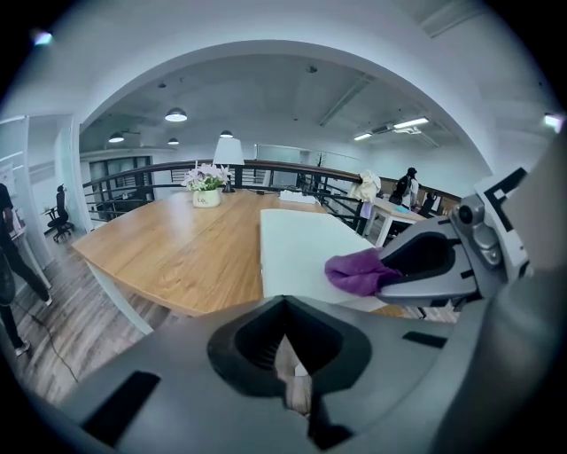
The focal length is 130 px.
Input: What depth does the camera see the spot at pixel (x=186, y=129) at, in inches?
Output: 155.6 inches
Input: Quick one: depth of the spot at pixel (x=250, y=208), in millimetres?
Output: 603 millimetres
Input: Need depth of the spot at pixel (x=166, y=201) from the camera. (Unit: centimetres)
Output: 58.9 centimetres
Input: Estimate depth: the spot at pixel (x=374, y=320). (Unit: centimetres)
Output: 5.2 centimetres
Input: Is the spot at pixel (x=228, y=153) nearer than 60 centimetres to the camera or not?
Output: nope
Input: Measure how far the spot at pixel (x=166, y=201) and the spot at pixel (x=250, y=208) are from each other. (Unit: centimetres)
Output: 49.2 centimetres
